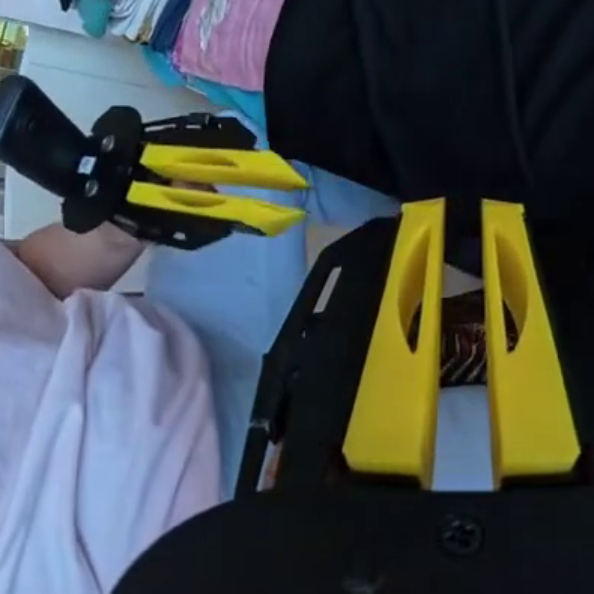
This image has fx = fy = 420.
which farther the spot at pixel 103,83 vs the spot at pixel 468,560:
the spot at pixel 103,83
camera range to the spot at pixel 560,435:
0.057 m
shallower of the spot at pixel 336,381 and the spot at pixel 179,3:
the spot at pixel 336,381
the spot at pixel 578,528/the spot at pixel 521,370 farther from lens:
the spot at pixel 521,370
